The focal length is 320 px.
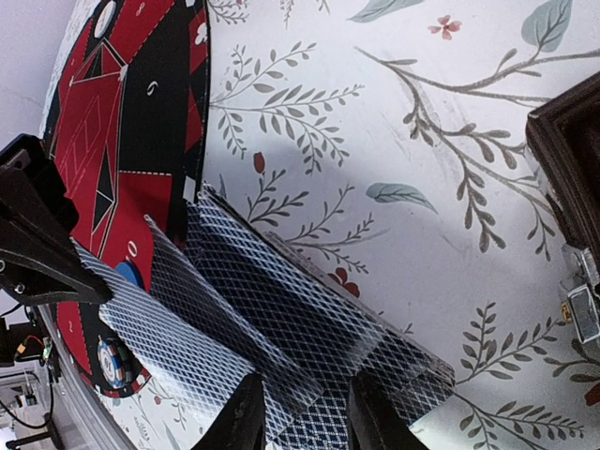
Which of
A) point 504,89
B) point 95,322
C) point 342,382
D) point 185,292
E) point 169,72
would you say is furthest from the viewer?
point 95,322

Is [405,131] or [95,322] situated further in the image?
[95,322]

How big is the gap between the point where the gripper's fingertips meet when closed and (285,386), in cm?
1.8

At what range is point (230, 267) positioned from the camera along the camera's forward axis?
13.0 cm

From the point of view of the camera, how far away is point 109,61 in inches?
9.50

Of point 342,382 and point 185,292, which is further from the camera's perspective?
point 185,292

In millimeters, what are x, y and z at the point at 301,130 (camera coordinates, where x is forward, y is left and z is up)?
(123, 0, 37)

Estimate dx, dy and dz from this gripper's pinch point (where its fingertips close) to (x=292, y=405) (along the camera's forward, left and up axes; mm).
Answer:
(12, 5, -15)

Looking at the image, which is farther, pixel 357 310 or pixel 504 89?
pixel 357 310

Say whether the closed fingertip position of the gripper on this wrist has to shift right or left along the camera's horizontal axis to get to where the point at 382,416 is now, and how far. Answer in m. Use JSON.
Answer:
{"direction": "right", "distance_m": 0.018}

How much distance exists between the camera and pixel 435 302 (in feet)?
0.311

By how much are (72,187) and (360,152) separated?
1.036 feet

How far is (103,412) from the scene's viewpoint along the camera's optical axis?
0.906 feet

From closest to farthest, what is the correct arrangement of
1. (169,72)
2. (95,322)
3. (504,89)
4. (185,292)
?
(504,89)
(185,292)
(169,72)
(95,322)

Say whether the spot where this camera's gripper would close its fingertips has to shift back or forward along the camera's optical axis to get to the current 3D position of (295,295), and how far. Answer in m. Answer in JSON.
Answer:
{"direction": "forward", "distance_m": 0.022}

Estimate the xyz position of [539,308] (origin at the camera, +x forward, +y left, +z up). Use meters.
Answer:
(0.076, -0.072, -0.026)

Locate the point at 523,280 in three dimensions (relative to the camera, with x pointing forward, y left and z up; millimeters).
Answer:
(79, -67, -17)

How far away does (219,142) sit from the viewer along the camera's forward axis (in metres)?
0.149

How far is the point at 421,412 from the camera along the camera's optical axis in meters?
0.094

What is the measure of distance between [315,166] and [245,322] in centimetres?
6.7

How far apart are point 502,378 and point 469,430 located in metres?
0.024

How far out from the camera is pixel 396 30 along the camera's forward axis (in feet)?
0.329

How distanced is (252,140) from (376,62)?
6.3cm

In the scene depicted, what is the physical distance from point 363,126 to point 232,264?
0.076 meters

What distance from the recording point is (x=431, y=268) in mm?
96

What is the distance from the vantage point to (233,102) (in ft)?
0.474

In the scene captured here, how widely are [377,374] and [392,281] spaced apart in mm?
33
